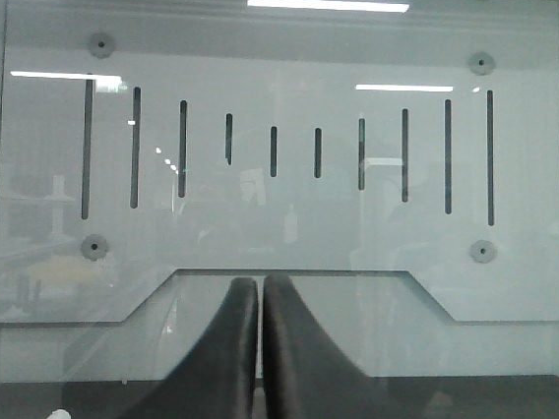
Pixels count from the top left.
Can you tell how far the slotted panel located at (x=281, y=169) is from the camera? -> 1058 mm, roughly.
how far the slotted panel located at (x=281, y=169) from the surface at (x=412, y=95) -> roughly 345 mm
What's the spatial distance between the surface at (x=310, y=40) and the surface at (x=502, y=305)? -> Roughly 733 mm.
what depth is the surface at (x=113, y=338) at -> About 1034 mm from the camera.
dist the surface at (x=113, y=338) to the surface at (x=532, y=293)? -> Roughly 931 mm in a straight line.
2000 mm — is the surface at (x=205, y=213) closer than that to the camera? Write 1 for yes and 0 for no. -> 1
What's the depth of the surface at (x=545, y=200) in this frame? -> It's about 1146 mm away.
i need the depth for the surface at (x=502, y=305) -> 1134 mm or so.
